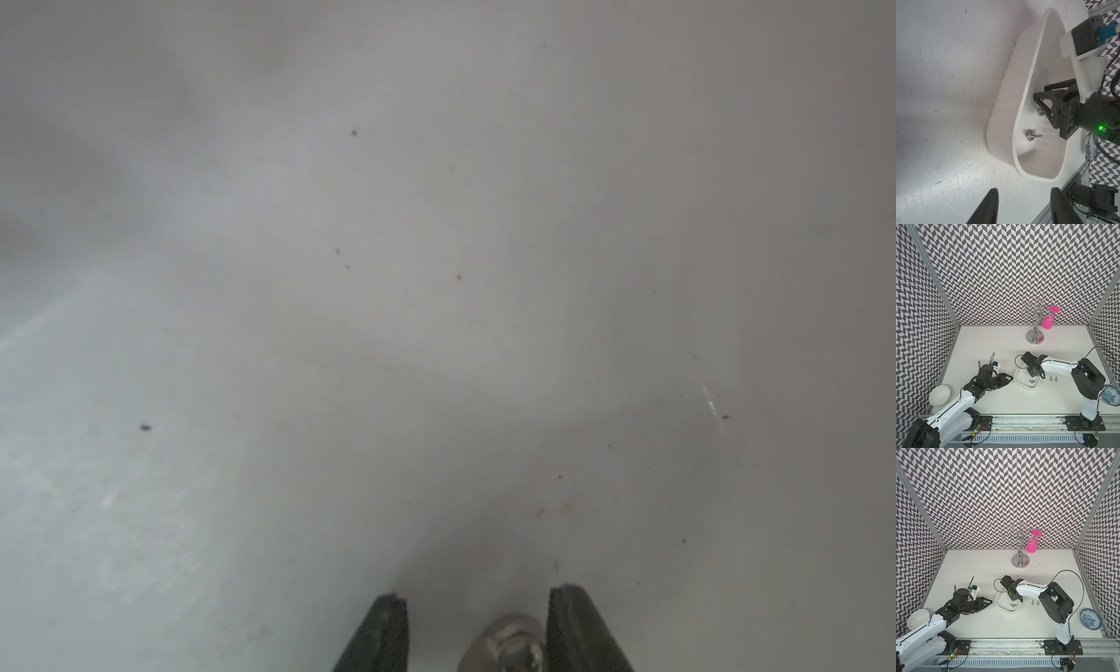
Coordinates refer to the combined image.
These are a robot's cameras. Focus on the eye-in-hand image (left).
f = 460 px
The three-part move needed to put the fingertips on the wing nut at [500, 659] is 10 millimeters to the right, 16 millimeters down and 1 millimeter back.
